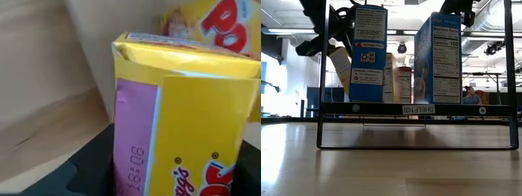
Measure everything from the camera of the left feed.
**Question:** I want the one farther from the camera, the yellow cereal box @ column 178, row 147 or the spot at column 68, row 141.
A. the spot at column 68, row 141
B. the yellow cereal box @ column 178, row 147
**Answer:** A

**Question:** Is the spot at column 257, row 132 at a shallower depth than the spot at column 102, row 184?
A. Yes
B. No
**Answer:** B

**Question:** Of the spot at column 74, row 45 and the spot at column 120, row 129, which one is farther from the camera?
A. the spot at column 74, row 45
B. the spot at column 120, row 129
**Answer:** A

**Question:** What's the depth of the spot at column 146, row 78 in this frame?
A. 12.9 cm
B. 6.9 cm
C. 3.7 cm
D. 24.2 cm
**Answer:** B

